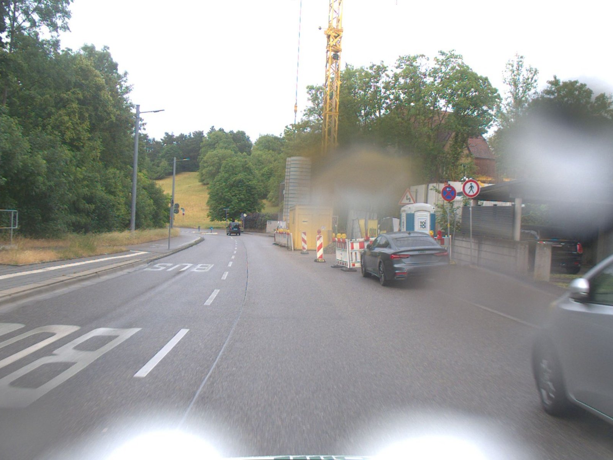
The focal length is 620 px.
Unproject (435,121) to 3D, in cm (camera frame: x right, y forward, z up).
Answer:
(1188, 5747, 955)

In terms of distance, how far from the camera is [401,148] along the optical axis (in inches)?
2397

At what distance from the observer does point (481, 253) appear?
21.4m

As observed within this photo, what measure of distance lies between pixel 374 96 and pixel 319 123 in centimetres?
575

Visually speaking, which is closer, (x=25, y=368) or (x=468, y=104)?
(x=25, y=368)

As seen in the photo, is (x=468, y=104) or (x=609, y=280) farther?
(x=468, y=104)

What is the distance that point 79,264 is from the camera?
18.7m

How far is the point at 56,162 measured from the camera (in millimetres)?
29749

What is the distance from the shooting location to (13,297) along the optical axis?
10.9 m

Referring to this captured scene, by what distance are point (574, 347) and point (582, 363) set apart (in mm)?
146

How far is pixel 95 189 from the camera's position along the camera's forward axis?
36887mm

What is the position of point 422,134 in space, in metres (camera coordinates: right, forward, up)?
(12.30, 66.16, 9.69)

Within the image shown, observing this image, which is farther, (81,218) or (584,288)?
(81,218)

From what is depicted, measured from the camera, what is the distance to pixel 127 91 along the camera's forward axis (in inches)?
2208

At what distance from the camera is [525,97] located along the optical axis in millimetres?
63769

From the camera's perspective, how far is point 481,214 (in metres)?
22.2

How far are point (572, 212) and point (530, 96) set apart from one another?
140 ft

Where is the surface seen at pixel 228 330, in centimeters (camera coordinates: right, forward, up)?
(-116, 914, -141)

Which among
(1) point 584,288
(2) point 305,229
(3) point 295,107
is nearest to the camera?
(1) point 584,288

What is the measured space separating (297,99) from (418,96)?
13.1m

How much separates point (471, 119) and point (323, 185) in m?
16.5

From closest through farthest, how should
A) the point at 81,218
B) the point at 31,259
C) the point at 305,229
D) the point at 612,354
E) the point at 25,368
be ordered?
the point at 612,354 → the point at 25,368 → the point at 31,259 → the point at 81,218 → the point at 305,229

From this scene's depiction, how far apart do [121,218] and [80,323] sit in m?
35.0
